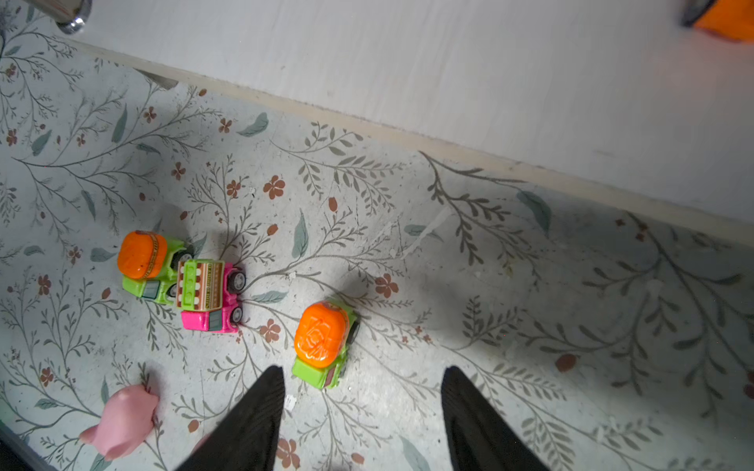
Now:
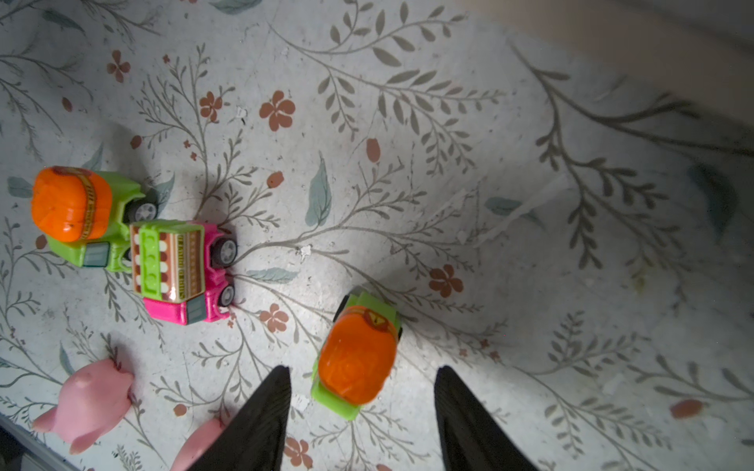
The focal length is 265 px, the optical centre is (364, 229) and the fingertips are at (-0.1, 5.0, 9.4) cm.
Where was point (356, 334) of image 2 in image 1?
[317, 314]
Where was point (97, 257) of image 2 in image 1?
[151, 291]
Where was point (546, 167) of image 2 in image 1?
[436, 202]
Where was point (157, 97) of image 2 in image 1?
[200, 186]
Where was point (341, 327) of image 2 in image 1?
[307, 312]
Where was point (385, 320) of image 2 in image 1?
[339, 307]
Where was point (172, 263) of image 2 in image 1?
[203, 283]
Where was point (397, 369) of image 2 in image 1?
[360, 360]
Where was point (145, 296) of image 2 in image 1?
[183, 309]
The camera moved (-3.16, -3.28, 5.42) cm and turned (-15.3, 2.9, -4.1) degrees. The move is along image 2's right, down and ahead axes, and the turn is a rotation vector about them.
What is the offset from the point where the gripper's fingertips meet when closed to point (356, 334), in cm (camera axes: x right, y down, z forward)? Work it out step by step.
Same point in image 1: (317, 314)
Lens distortion: small
Corrected for the turn = (317, 314) rotated by (15.3, -2.9, 4.1) degrees = (302, 237)
Disparity in y = 237 - 334 = -97 px
Pixels from centre = 237 - 229 = 8 px
Depth = (focal length * move down - pixels from centre * move ahead) / disparity = (265 * (-3.28) - 8 * 5.42) / (-97) = (-869.2 - 43.36) / (-97) = -912.56 / (-97) = 9.4 cm
Right of the camera: about -0.3 cm
Down from the camera: about 3.5 cm
From the fingertips = (right, down, depth) - fingertips = (-0.3, 3.5, 9.4) - (-0.1, 5.0, 9.4) = (-0.2, -1.5, 0.0) cm
Would closing now pinch that exact spot? maybe
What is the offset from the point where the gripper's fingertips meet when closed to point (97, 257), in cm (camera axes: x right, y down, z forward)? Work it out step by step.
Same point in image 1: (151, 291)
Lens distortion: small
Corrected for the turn = (151, 291) rotated by (15.3, -2.9, 4.1) degrees = (131, 204)
Disparity in y = 204 - 257 = -53 px
Pixels from centre = 204 - 229 = -25 px
Depth = (focal length * move down - pixels from centre * move ahead) / disparity = (265 * (-3.28) - (-25) * 5.42) / (-53) = (-869.2 - (-135.5)) / (-53) = -733.7 / (-53) = 13.8 cm
Right of the camera = (x - centre x) * depth / focal length = (97 - 364) * 13.8 / 265 = -13.9 cm
Down from the camera = (y - centre y) * depth / focal length = (257 - 229) * 13.8 / 265 = 1.5 cm
From the fingertips = (right, down, depth) - fingertips = (-13.9, 1.5, 13.8) - (-0.1, 5.0, 9.4) = (-13.8, -3.5, 4.4) cm
Would closing now pinch that exact spot? no
